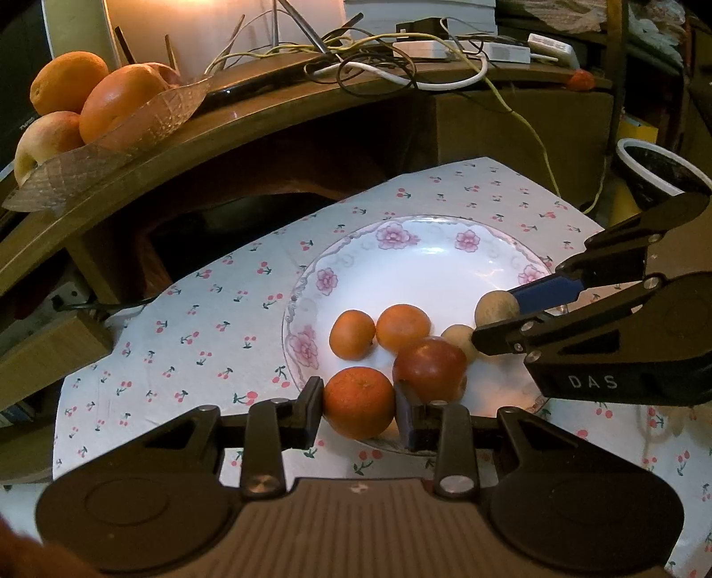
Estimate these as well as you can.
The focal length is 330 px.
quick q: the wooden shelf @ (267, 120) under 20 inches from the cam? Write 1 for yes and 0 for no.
1
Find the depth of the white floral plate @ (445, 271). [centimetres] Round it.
Around 24 centimetres
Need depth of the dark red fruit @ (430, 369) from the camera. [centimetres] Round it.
Around 16 centimetres
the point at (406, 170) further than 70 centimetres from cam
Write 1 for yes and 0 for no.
0
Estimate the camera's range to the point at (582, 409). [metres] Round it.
Around 0.17 metres
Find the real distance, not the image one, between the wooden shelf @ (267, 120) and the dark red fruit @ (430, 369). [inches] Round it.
Around 9 inches
